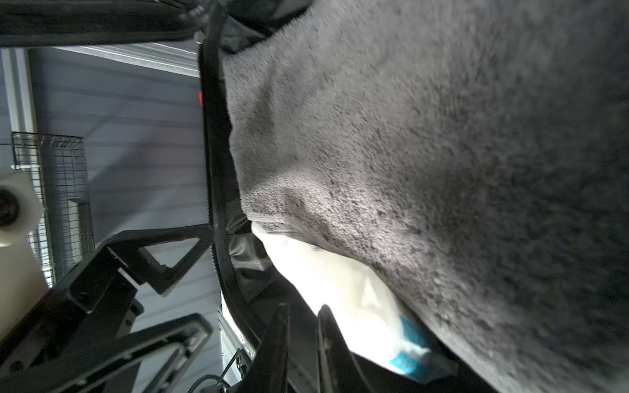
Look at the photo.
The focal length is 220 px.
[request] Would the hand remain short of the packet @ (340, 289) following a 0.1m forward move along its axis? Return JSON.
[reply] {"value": false}
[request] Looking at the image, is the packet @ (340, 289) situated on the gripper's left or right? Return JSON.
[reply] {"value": "right"}
